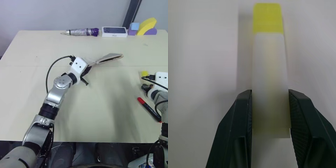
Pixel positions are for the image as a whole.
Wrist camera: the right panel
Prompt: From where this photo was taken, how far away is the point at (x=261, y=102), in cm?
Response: 8.5cm.

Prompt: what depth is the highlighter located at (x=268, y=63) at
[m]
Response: 0.094m.

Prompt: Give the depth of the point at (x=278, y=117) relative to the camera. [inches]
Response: 3.2in.

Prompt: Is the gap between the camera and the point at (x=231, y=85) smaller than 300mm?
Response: Yes.

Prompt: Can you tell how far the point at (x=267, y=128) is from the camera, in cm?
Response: 8.0cm.

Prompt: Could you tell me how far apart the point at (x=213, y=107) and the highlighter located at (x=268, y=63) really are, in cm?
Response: 5.1cm.

